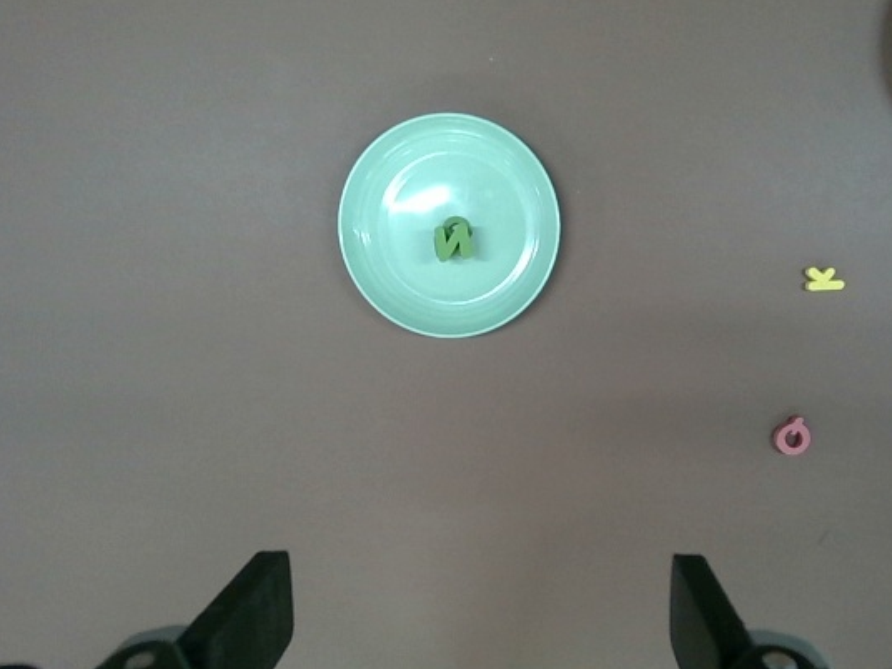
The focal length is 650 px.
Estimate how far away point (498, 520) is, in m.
0.654
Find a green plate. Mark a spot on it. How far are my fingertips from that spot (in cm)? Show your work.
Where the fingertips would meet: at (480, 590), depth ~ 16.4 cm
Green plate: at (446, 207), depth ~ 59.9 cm
Ahead = object depth - fingertip depth = 59.9 - 16.4 = 43.5 cm
Right of the fingertips ~ -5.9 cm
Down from the fingertips ~ -19.2 cm
Distance = sqrt(ahead**2 + right**2 + down**2) = sqrt(43.5**2 + (-5.9)**2 + (-19.2)**2) = 47.9 cm
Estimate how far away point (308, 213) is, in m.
0.604
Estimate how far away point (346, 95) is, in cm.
58.6
